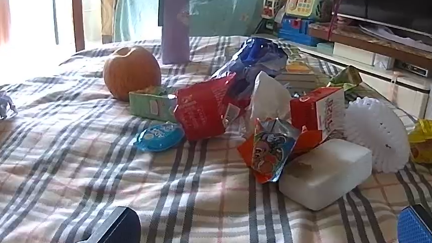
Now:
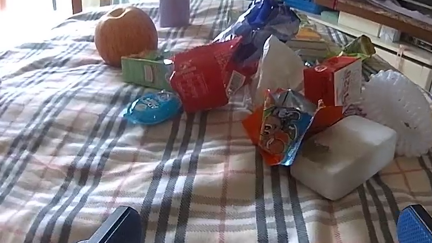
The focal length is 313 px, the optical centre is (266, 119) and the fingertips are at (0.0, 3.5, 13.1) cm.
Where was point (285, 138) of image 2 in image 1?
[273, 160]
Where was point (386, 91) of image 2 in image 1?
[363, 116]
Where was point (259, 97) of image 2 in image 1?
[252, 125]
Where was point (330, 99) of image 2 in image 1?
[313, 125]
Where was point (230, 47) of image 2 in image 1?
[226, 83]
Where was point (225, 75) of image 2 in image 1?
[222, 107]
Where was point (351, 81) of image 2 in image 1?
[334, 108]
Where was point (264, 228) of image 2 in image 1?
[255, 234]
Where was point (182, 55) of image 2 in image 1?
[183, 90]
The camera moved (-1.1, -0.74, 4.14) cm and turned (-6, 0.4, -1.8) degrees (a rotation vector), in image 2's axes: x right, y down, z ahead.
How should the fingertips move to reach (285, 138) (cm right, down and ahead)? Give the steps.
Same point in image 1: (273, 160)
Lens distortion: small
Without the rotation = (273, 160) rotated by (6, -0.4, 1.8) degrees = (270, 127)
Shift in x = 270 - 285 = -15 px
Pixels from centre = 270 - 266 = 4 px
Depth = (focal length * move right - pixels from centre * move ahead) / shift = (313 * (-1.1) - 4 * 4.14) / (-15) = (-344.3 - 16.56) / (-15) = -360.86 / (-15) = 24.1 cm
Right of the camera = (x - centre x) * depth / focal length = (285 - 266) * 24.1 / 313 = 1.5 cm
Down from the camera = (y - centre y) * depth / focal length = (138 - 119) * 24.1 / 313 = 1.5 cm
Offset = (right, down, depth) - fingertips = (1.5, 1.5, 24.1) - (0.0, 3.5, 13.1) = (1.5, -2.0, 11.0) cm
Between the fingers? no
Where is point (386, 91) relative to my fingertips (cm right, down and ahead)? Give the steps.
Same point in image 1: (363, 116)
Lens distortion: too large to triangulate
Depth ~ 26.5 cm
Right of the camera ~ 10.8 cm
Down from the camera ~ -2.5 cm
Offset = (right, down, depth) - fingertips = (10.8, -2.5, 26.5) - (0.0, 3.5, 13.1) = (10.8, -6.0, 13.4) cm
Between the fingers? no
